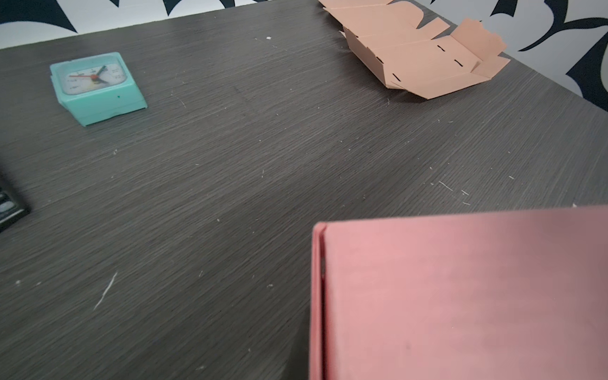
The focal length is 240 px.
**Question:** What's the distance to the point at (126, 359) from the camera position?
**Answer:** 0.161 meters.

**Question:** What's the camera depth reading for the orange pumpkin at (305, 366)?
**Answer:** Not in this picture.

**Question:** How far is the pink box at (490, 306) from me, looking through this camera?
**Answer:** 0.048 meters.

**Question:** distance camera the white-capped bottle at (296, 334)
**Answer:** No white-capped bottle in view.

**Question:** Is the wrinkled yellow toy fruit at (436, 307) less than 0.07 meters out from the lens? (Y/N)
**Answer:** Not in view.

